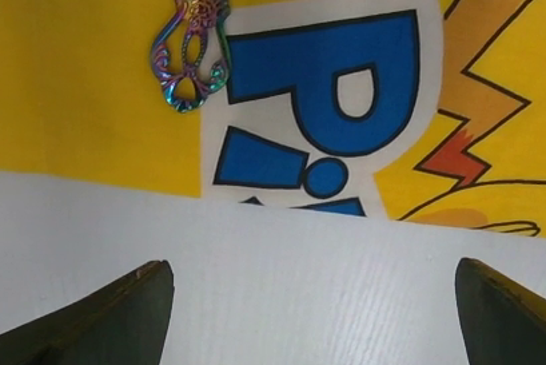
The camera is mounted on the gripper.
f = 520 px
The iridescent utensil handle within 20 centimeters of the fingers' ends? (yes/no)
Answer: yes
